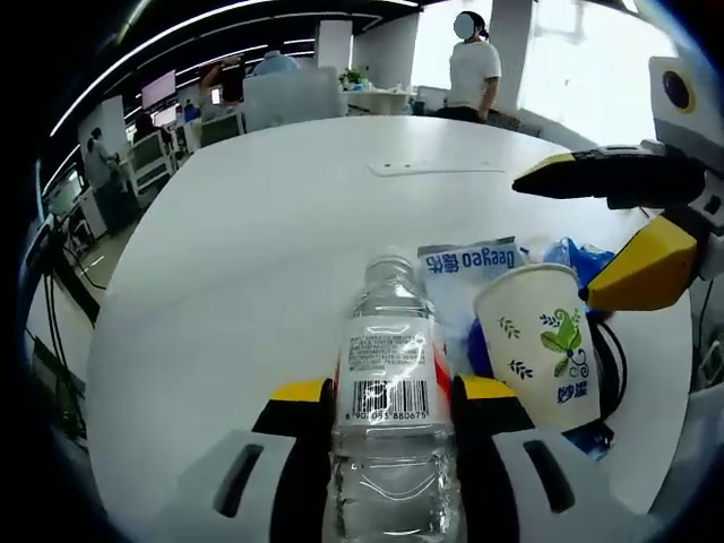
<question>distance from the blue-and-white packet at (470, 266) to the paper cup at (542, 342)?
a) 7.0 cm b) 11.4 cm</question>
<answer>b) 11.4 cm</answer>
<question>depth of point (283, 380)
a) 50.9 cm b) 20.8 cm c) 13.3 cm d) 32.6 cm</question>
<answer>c) 13.3 cm</answer>
<question>Please give distance of point (368, 448) from point (283, 380).
a) 15.0 cm b) 8.6 cm</question>
<answer>b) 8.6 cm</answer>
<question>Which is more close to camera, point (183, 215) or the blue-and-white packet at (470, 266)?
a) point (183, 215) b) the blue-and-white packet at (470, 266)</question>
<answer>b) the blue-and-white packet at (470, 266)</answer>
<question>How far is the paper cup at (542, 342) from where the picture was taken?
a) 19.3 cm b) 8.7 cm c) 12.9 cm d) 5.8 cm</question>
<answer>b) 8.7 cm</answer>
